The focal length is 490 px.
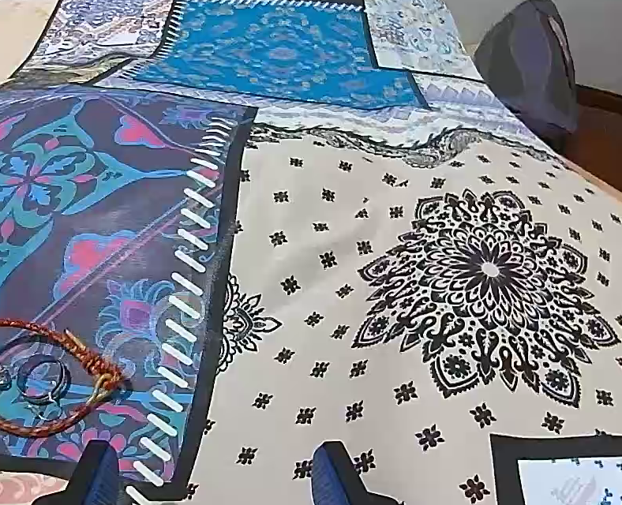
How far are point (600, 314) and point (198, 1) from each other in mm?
549

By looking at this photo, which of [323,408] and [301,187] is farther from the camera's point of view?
[301,187]

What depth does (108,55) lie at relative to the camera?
0.465 metres

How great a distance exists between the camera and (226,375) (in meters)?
0.174

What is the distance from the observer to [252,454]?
0.142 metres

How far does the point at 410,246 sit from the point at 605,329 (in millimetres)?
82

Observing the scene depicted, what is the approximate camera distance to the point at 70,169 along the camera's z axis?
0.731 ft

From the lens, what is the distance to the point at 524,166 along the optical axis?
0.751ft

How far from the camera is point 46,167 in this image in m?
0.223

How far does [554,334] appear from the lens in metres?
0.147

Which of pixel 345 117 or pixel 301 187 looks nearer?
pixel 301 187

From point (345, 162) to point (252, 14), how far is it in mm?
387

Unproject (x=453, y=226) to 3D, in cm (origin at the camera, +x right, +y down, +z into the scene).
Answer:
(5.5, -1.1, 18.4)

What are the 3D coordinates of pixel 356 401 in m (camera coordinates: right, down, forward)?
(0.014, 0.043, 0.140)

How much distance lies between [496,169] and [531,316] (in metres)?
0.091

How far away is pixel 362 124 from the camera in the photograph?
317mm

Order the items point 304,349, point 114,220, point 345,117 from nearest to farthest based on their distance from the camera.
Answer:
point 304,349
point 114,220
point 345,117

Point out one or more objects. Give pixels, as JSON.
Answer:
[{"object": "bracelet", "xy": [40, 378]}]
